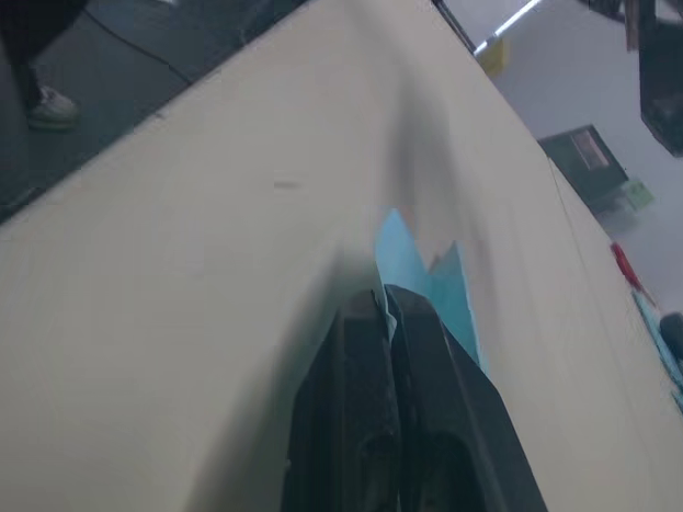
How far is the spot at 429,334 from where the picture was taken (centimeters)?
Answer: 7.3 cm
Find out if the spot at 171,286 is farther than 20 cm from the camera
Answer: No
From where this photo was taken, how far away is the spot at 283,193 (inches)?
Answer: 5.1 in
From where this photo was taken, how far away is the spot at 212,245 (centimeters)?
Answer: 10.2 cm
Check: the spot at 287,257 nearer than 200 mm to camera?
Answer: Yes
